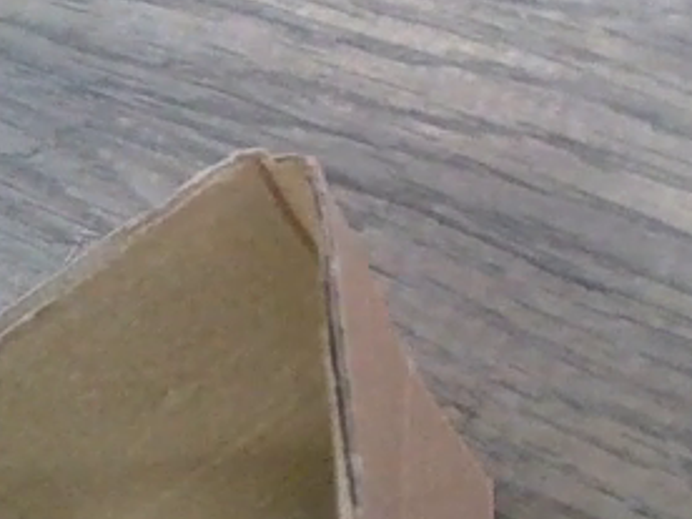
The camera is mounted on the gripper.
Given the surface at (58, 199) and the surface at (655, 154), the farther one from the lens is the surface at (58, 199).
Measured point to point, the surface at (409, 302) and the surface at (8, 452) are 9.0 cm apart.
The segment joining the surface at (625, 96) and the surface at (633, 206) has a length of 2.3 cm.
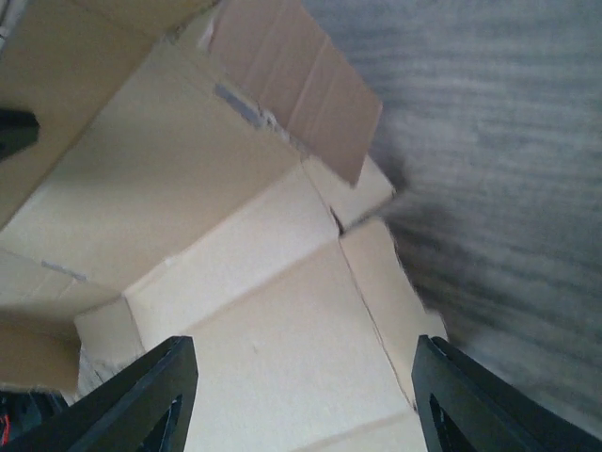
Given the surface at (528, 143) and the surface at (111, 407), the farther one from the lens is the surface at (528, 143).
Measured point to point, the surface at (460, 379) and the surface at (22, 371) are 31.1 cm apart.
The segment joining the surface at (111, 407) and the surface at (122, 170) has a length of 15.9 cm.
